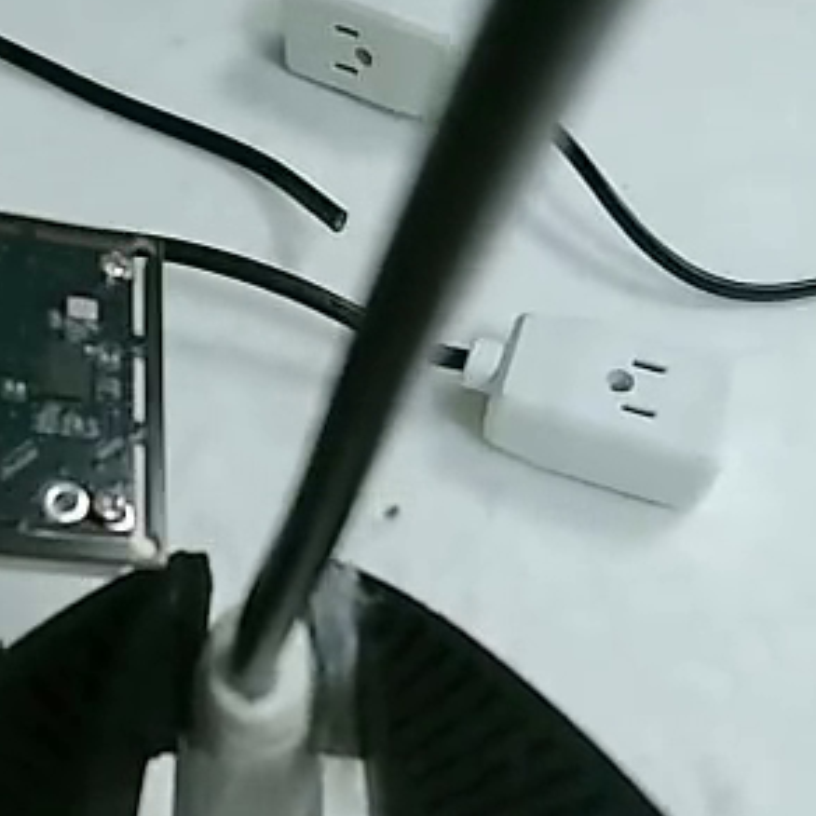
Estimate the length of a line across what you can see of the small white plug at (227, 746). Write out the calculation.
Physical span: about 1.4 cm
Edges: (179, 745), (318, 750)
Apparent span = sqrt((318 - 179)^2 + (750 - 745)^2) = 139 px
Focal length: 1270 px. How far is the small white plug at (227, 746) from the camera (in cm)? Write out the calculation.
Distance = focal length * physical span / apparent span = 1270 * 1.4 / 139 = 12.8 cm
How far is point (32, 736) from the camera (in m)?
0.102
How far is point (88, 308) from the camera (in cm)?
17.1
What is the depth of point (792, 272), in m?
0.308
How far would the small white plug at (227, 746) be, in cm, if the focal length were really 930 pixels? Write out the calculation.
Distance = focal length * physical span / apparent span = 930 * 1.4 / 139 = 9.4 cm
